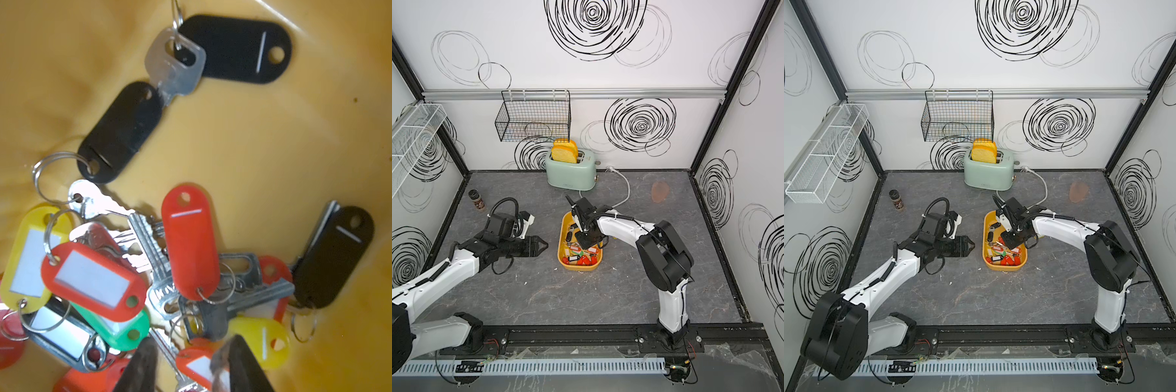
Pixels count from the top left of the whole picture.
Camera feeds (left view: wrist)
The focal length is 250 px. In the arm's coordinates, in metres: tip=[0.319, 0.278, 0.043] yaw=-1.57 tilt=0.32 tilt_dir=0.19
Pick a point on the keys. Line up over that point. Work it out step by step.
Keys: pixel (159, 264)
Where the gripper would land: (197, 308)
Gap right in the image ≈ -0.019 m
Gap up in the image ≈ 0.017 m
Image right, in the arm's axes = (cos(yaw), sin(yaw)) = (cos(-1.57), sin(-1.57)) = (0.001, -1.000)
Image up, in the arm's axes = (-sin(yaw), cos(yaw)) = (1.000, 0.001)
Move = gap right × image right + gap up × image up = -0.019 × (0.001, -1.000) + 0.017 × (1.000, 0.001) = (0.017, 0.019) m
Target = tip + move = (0.319, 0.278) + (0.017, 0.019) = (0.336, 0.297) m
Length of the move = √(0.017² + 0.019²) = 0.025 m
Lined up before the move (within 0.02 m)? 0.025 ≥ 0.02, so no
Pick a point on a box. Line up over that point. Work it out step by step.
Box: pixel (385, 129)
Where the gripper would land: (197, 308)
Gap right in the image ≈ 0.079 m
Gap up in the image ≈ 0.076 m
Image right, in the arm's axes = (cos(yaw), sin(yaw)) = (cos(-1.57), sin(-1.57)) = (0.001, -1.000)
Image up, in the arm's axes = (-sin(yaw), cos(yaw)) = (1.000, 0.001)
Move = gap right × image right + gap up × image up = 0.079 × (0.001, -1.000) + 0.076 × (1.000, 0.001) = (0.076, -0.079) m
Target = tip + move = (0.319, 0.278) + (0.076, -0.079) = (0.395, 0.199) m
Length of the move = √(0.076² + (-0.079)²) = 0.110 m
Lined up before the move (within 0.02 m)? 0.110 ≥ 0.02, so no
